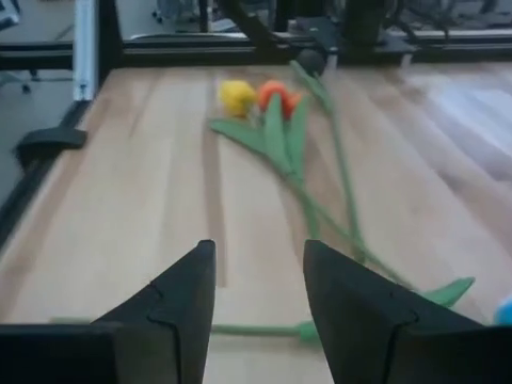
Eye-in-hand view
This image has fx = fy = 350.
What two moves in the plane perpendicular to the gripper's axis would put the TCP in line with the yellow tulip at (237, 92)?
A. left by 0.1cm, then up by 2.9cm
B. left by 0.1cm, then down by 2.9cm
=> A.
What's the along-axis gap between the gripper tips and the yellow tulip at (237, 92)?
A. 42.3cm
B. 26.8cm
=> B.
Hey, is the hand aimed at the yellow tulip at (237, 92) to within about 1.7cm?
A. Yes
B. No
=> B.
